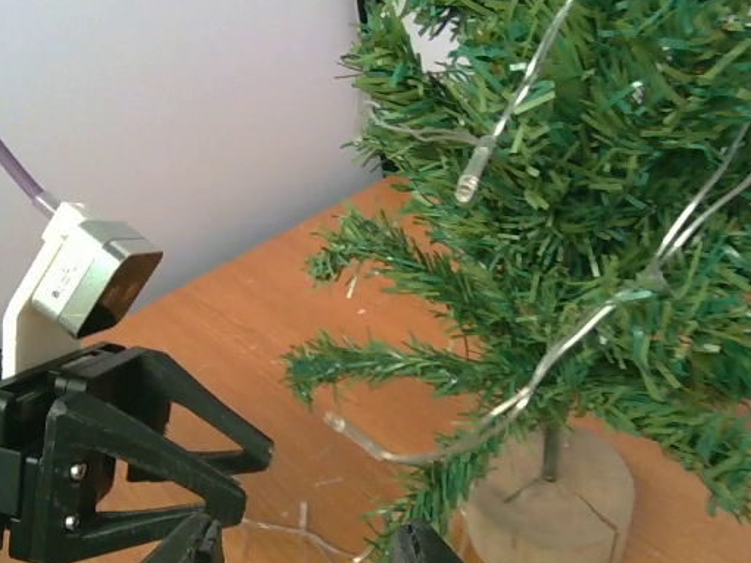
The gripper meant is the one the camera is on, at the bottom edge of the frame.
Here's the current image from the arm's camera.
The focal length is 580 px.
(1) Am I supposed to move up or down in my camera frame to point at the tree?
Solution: Needs to go up.
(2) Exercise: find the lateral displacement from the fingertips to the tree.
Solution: It's 9.0 cm right.
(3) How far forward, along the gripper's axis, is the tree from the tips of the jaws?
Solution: Roughly 9.9 cm ahead of the tips.
